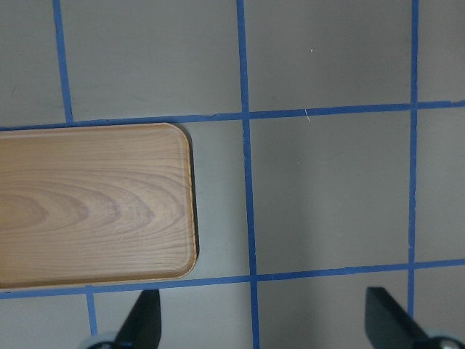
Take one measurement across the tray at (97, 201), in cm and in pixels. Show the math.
Actual size ~ 22.5 cm
Edges: (90, 127), (99, 282)
Size in the image = sqrt((99 - 90)**2 + (282 - 127)**2) = 155 px
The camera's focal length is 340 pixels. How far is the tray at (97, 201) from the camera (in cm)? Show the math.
Distance = focal length * actual size / size in the image = 340 * 22.5 / 155 = 49.4 cm
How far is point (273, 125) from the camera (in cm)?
48.0
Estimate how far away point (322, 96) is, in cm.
47.8
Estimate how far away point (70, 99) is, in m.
0.46
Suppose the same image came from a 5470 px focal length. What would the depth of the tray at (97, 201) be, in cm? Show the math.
Distance = focal length * actual size / size in the image = 5470 * 22.5 / 155 = 794.0 cm
